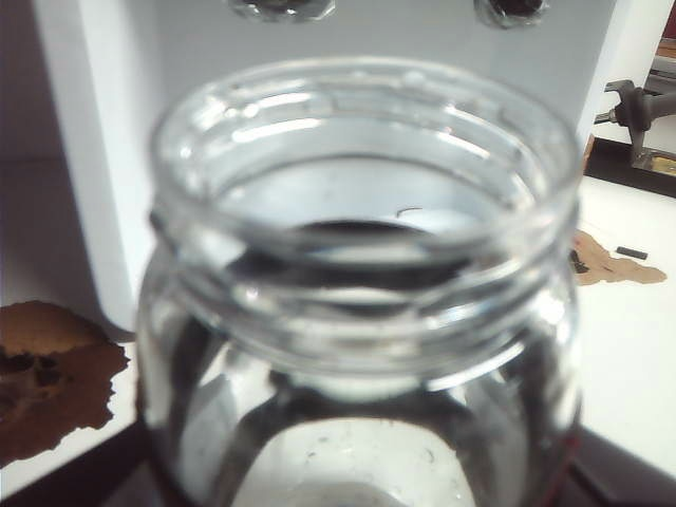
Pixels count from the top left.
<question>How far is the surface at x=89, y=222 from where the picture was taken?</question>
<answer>The depth is 17.9 cm.</answer>
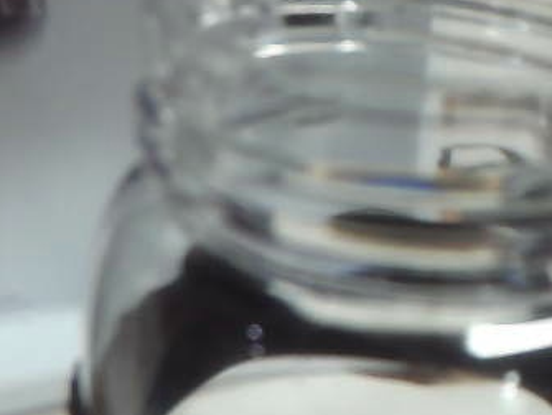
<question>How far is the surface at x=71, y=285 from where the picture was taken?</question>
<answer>The depth is 32.1 cm.</answer>
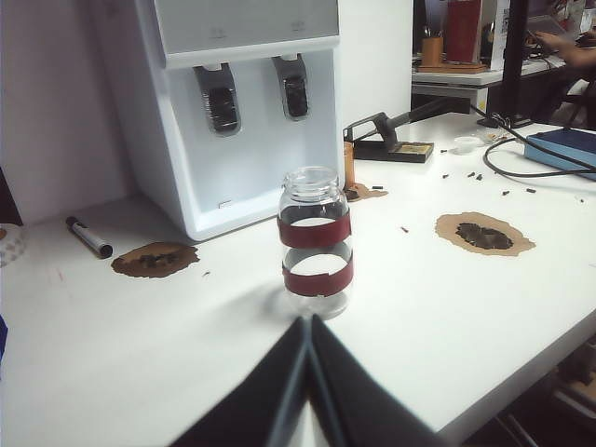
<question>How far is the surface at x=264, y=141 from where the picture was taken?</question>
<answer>The depth is 57.5 cm.</answer>
